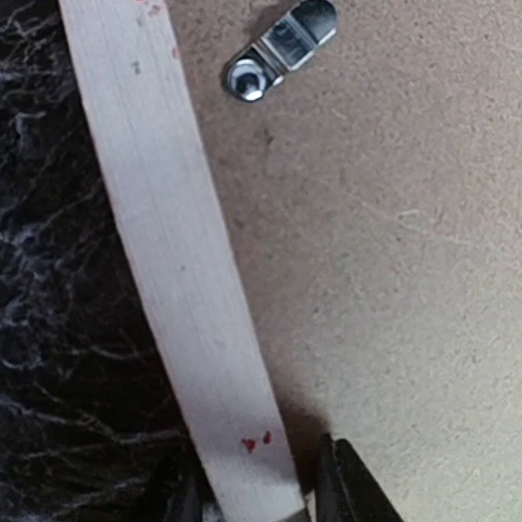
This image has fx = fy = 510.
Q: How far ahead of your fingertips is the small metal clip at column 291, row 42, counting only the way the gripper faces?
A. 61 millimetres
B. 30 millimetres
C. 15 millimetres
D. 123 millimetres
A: B
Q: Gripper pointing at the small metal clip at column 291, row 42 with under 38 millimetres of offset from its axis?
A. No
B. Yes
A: A
